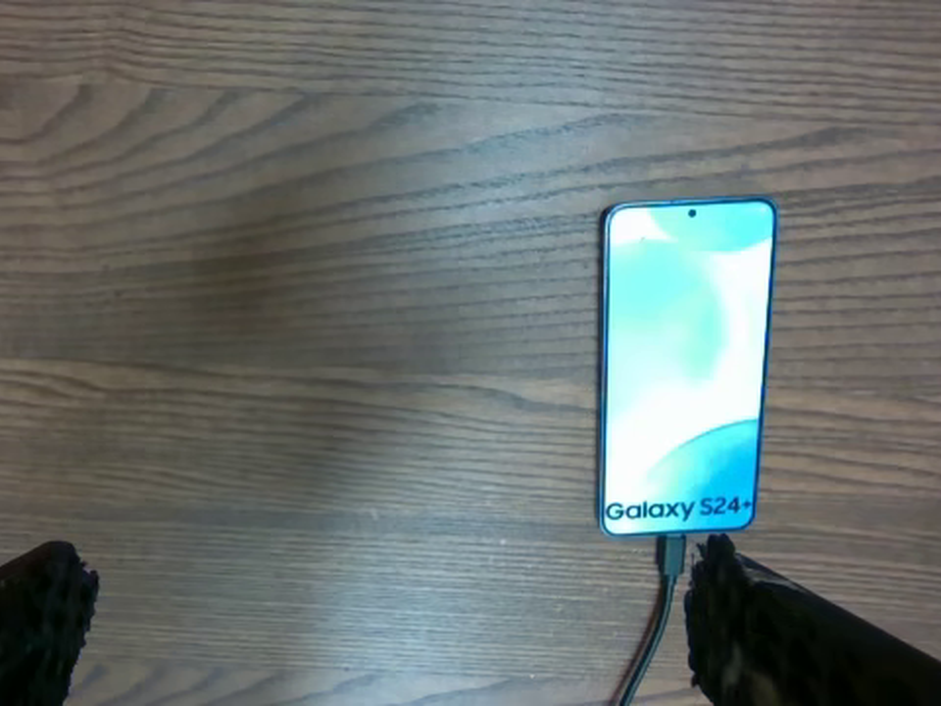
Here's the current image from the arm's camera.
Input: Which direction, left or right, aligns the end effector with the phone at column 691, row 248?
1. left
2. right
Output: 2
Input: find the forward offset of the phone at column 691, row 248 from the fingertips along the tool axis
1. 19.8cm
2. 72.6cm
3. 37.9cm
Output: 1
